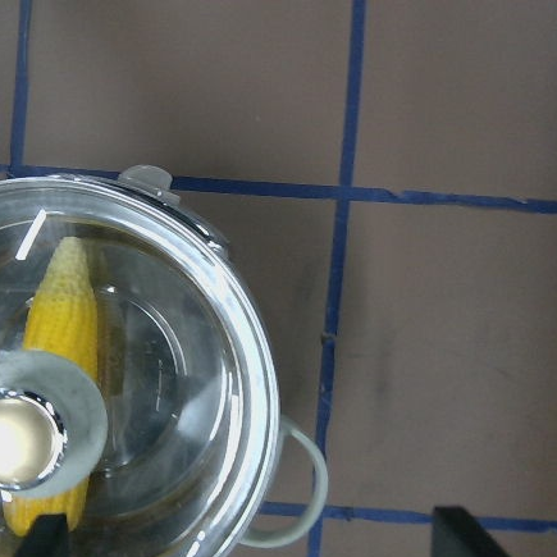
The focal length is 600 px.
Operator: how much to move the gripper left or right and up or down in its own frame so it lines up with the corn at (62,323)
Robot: left: 3.7 inches, then up: 1.1 inches
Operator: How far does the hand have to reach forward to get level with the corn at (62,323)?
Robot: ~7.7 inches
